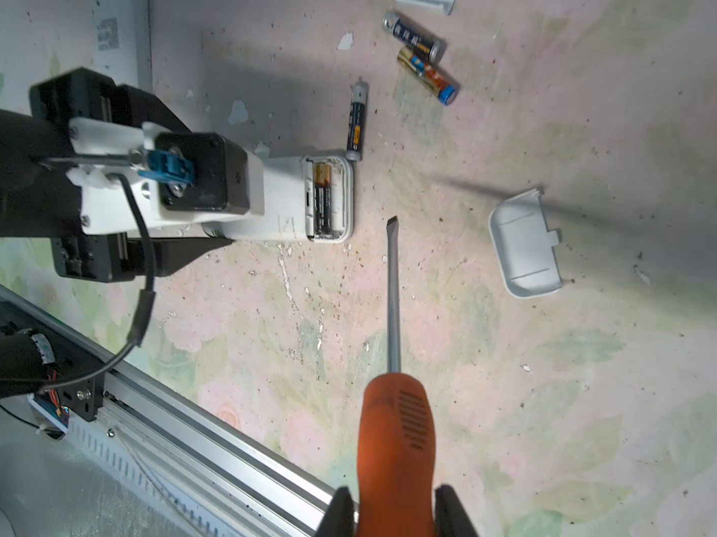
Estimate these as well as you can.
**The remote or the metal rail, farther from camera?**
the metal rail

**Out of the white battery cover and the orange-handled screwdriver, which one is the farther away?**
the white battery cover

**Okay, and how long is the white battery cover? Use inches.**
2.3 in

